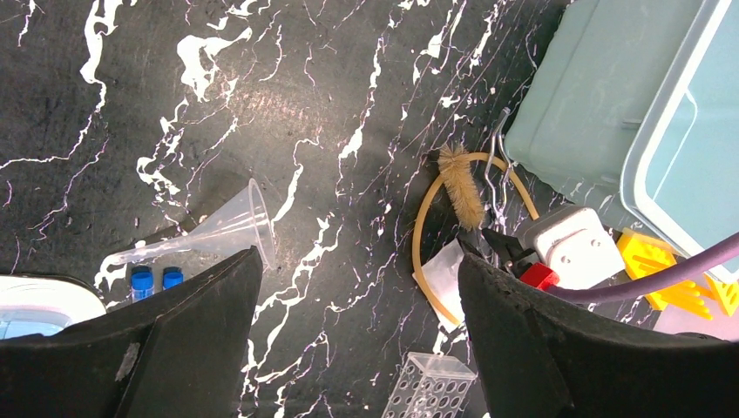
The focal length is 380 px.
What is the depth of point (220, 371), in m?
0.109
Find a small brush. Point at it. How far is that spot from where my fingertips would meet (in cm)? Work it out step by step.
Where the fingertips would meet: pixel (356, 257), depth ~ 14.9 cm
Small brush: pixel (455, 173), depth ~ 35.5 cm
Forward = object depth - fingertip depth = 35.5 - 14.9 = 20.6 cm
Right of the fingertips ~ 9.0 cm
Down from the fingertips ~ -5.4 cm
Distance = sqrt(forward**2 + right**2 + down**2) = sqrt(20.6**2 + 9.0**2 + (-5.4)**2) = 23.1 cm
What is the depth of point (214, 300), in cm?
10.4
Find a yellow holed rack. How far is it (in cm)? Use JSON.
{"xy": [647, 256], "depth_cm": 54.6}
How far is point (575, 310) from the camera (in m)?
0.089
